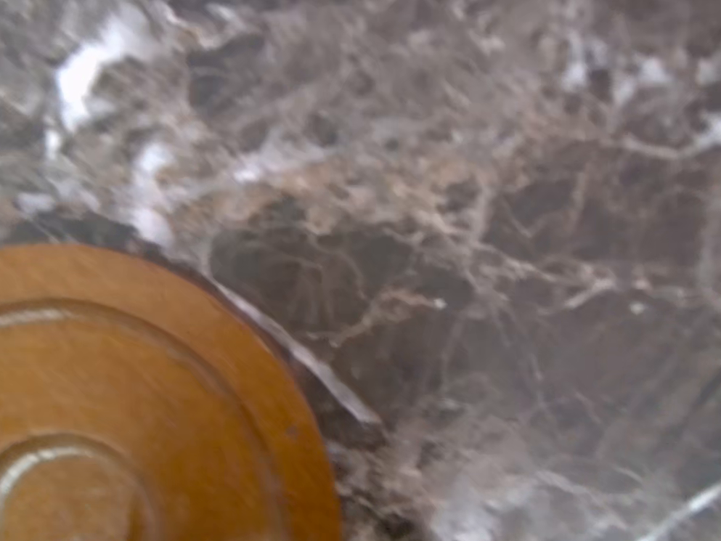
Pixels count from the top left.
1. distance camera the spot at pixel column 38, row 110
Somewhere near 9.0 cm.
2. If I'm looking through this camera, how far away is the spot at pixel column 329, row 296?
Looks like 10.0 cm.
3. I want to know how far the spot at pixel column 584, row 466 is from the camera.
Roughly 11.0 cm from the viewpoint.
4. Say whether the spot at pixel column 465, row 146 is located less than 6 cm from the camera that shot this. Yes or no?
No.
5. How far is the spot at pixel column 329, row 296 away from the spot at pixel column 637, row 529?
That's roughly 8.0 cm.
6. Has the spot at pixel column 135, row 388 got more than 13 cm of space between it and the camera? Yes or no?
No.
